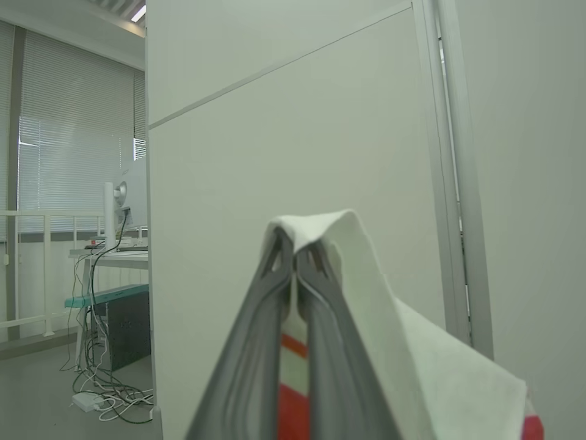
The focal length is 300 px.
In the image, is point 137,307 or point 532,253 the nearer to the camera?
point 532,253

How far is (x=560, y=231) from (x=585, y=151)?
128 mm

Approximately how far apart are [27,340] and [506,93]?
10.245 feet

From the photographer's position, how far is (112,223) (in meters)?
1.685

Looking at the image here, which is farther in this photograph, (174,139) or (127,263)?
(127,263)

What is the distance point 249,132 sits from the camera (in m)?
0.838

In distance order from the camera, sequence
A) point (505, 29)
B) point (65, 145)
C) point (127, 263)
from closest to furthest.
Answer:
point (505, 29)
point (127, 263)
point (65, 145)

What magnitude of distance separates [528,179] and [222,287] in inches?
30.34

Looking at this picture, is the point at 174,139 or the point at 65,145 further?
the point at 65,145

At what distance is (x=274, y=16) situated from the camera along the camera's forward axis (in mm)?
776

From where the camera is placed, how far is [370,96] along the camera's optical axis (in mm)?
635

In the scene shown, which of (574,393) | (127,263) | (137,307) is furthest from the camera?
(137,307)

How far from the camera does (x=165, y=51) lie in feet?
3.513

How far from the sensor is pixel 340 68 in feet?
2.221

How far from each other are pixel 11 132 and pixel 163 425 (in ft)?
8.319

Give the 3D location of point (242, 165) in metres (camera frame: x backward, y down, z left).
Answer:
(-0.851, -0.156, 0.146)

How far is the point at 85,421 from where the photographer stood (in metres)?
1.333

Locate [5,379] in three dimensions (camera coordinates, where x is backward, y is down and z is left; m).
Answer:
(-1.743, 0.973, 1.749)

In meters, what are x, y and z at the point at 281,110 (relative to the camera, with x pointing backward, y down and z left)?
(-0.772, -0.287, 0.031)

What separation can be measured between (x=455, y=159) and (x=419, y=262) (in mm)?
205

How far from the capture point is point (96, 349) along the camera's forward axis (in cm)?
183.0

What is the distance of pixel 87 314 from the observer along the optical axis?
1.845 meters

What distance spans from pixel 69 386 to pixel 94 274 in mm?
645
